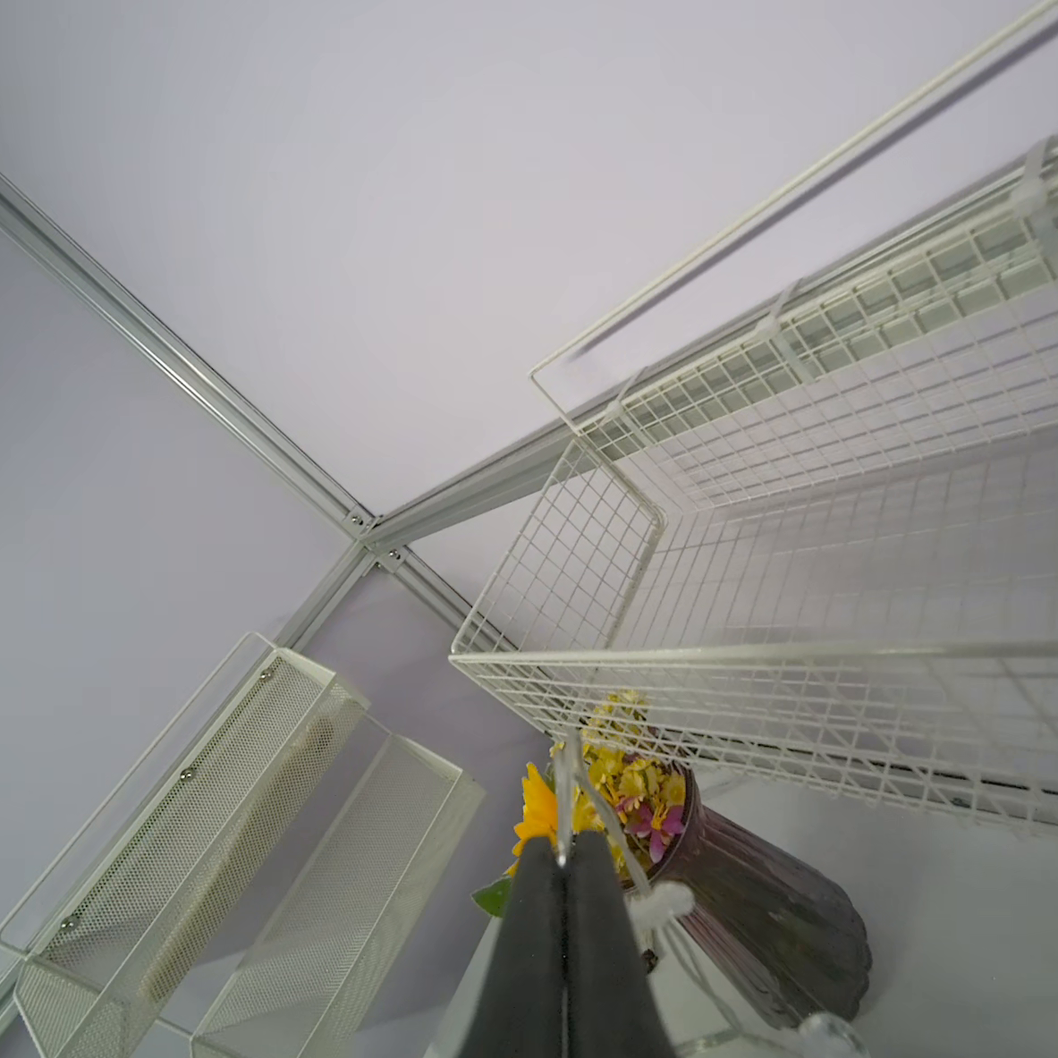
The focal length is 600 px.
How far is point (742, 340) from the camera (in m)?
0.258
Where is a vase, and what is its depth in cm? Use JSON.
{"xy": [774, 922], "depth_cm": 40.3}
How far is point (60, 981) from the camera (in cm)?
52.8
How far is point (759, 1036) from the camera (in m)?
0.433
